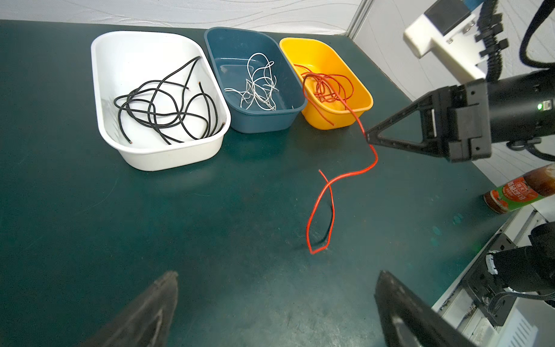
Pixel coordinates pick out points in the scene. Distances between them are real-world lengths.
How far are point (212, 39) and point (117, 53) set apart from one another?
0.179 metres

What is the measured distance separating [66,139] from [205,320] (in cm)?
30.4

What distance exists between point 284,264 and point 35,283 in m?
0.272

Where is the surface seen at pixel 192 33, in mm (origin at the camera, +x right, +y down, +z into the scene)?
(-216, -332, 505)

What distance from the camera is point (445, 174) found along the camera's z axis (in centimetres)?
50.4

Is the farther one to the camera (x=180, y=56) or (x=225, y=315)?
(x=180, y=56)

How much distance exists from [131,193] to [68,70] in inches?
10.33

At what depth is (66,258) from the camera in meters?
0.223

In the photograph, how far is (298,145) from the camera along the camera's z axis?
41.0cm

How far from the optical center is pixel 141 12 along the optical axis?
1.496ft

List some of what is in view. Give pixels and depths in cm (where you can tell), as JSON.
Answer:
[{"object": "small green light", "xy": [548, 105]}, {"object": "ribbed black conduit hose", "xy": [492, 48], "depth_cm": 18.8}]

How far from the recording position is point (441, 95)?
20.1cm

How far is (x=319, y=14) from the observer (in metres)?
0.690

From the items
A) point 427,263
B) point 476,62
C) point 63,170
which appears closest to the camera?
point 476,62

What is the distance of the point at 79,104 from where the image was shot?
317mm

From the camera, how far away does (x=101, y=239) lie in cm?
24.1

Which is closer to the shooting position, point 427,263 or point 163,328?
point 163,328

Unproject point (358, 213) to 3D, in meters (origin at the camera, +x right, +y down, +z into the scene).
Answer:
(0.147, 0.067, 0.370)
